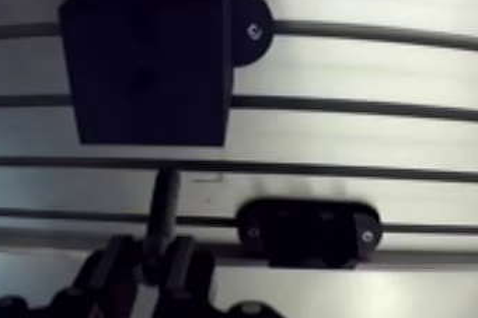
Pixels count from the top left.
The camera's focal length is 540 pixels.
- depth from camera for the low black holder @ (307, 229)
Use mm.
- The camera sees the low black holder @ (307, 229) at a depth of 371 millimetres.
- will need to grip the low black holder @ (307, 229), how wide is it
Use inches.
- From the image, the width of the low black holder @ (307, 229) is estimated at 1.8 inches.
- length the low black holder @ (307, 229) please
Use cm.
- The overall length of the low black holder @ (307, 229) works out to 10.4 centimetres.
